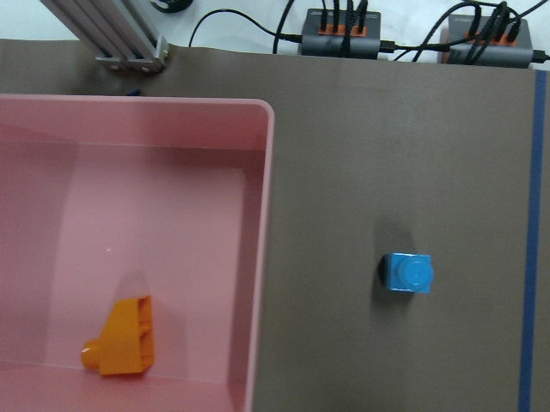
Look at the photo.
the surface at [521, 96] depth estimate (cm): 37.9
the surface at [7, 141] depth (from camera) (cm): 41.6
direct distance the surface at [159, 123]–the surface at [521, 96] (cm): 33.9
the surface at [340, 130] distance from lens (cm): 38.9
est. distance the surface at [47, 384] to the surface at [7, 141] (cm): 24.9
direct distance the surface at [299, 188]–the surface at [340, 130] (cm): 7.1
